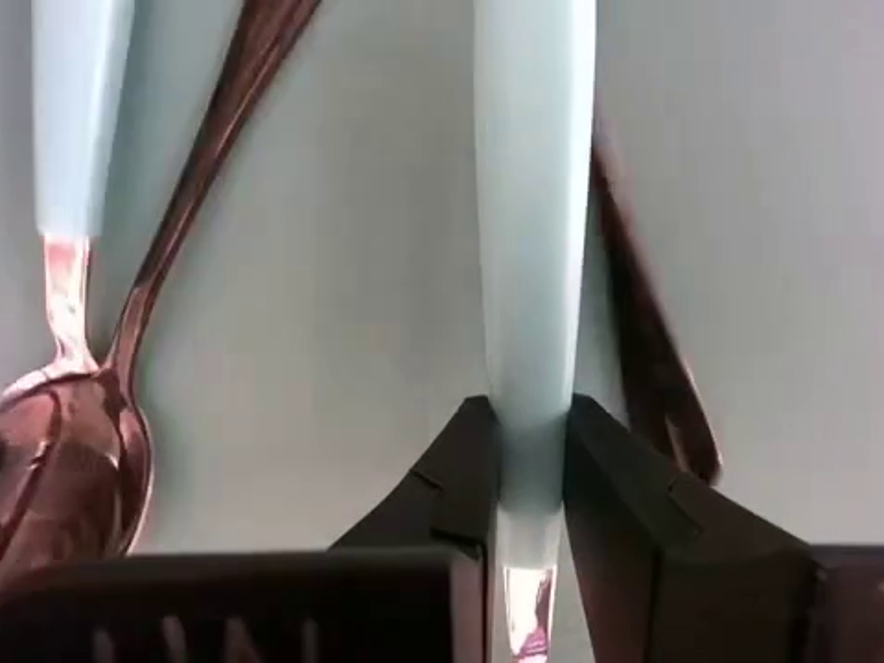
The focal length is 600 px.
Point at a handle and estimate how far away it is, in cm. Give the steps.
Pixel: (65, 185)
Edges: (34, 119), (115, 119)
Apparent size = 115 - 34 = 81 px
Actual size ~ 1.5 cm
Depth = focal length * actual size / apparent size = 600 * 1.5 / 81 = 11.1 cm
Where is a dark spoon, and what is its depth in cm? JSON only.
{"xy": [48, 487], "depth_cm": 11.6}
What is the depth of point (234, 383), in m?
0.137
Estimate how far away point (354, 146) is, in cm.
12.6
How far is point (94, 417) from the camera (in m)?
0.124
